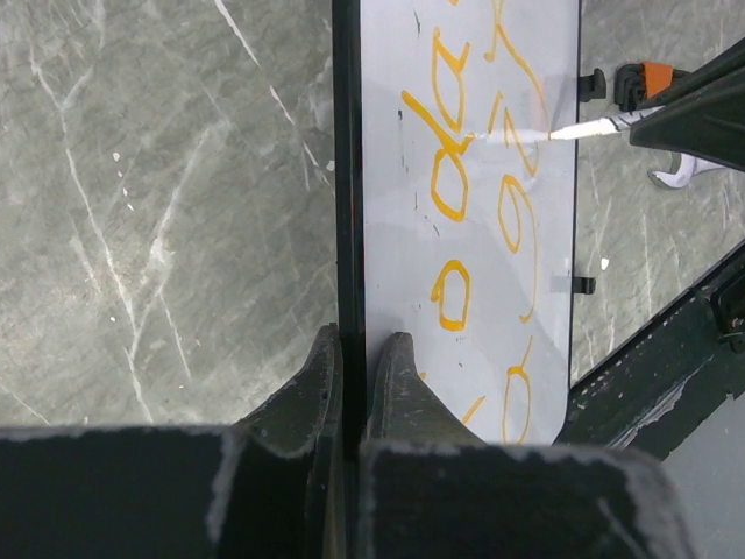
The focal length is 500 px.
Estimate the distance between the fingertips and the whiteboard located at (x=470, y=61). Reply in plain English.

Straight-line range from the fingertips to the whiteboard located at (x=470, y=61): 112 millimeters.

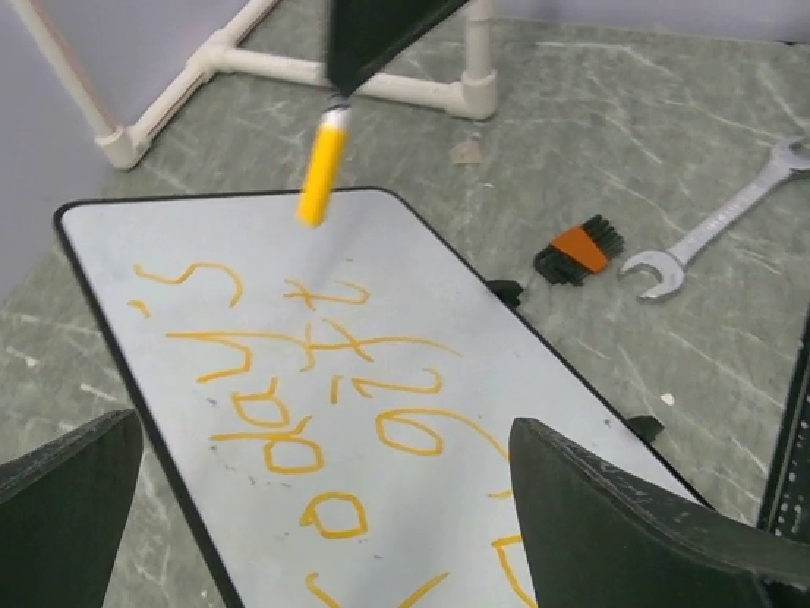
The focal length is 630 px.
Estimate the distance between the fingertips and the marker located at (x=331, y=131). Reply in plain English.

Straight-line range from the fingertips to the marker located at (x=331, y=131): 138 millimeters.

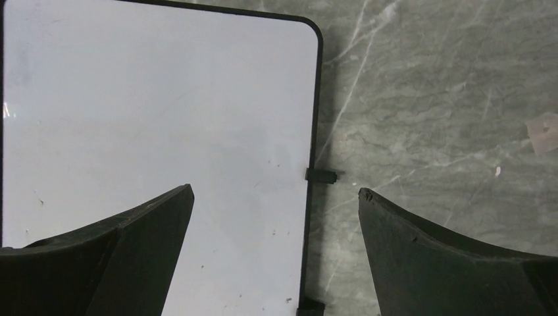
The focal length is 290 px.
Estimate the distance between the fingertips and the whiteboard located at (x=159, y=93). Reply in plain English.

Straight-line range from the fingertips to the whiteboard located at (x=159, y=93): 188 millimeters.

